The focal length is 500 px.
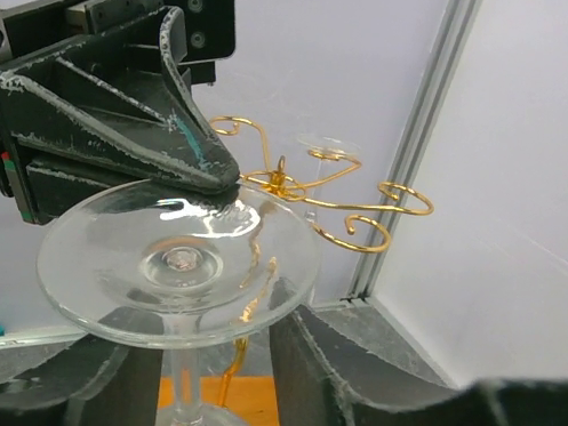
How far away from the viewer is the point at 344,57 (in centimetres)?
71.0

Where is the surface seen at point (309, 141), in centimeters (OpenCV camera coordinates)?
(3.4, -10.6, 75.1)

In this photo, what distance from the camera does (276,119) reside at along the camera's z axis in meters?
0.71

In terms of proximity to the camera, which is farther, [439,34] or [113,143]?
[439,34]

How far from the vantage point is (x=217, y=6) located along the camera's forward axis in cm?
26.0

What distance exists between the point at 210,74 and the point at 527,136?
52.6cm

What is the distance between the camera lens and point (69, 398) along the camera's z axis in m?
0.06

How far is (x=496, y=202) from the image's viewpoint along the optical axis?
0.71 metres

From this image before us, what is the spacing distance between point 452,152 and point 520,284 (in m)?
0.21

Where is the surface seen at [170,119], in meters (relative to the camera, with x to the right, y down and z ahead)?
(-0.039, -0.032, 0.165)

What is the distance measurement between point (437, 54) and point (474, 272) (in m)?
0.32

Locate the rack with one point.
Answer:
(310, 189)

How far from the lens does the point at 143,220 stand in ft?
0.44

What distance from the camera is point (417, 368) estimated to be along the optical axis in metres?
0.75

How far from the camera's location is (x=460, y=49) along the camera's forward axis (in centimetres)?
75.4

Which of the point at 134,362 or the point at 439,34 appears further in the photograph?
the point at 439,34

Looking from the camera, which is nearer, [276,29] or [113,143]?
[113,143]

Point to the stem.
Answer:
(188,382)

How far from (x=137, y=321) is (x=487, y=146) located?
705 millimetres
